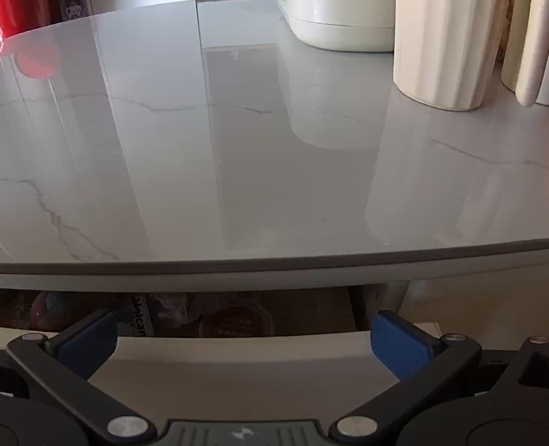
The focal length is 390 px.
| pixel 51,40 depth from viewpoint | 465 mm |
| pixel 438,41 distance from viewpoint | 224 mm |
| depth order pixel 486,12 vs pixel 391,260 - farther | pixel 486,12 |
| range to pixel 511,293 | 198 mm |
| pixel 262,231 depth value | 169 mm |
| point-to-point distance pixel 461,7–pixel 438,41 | 31 mm |
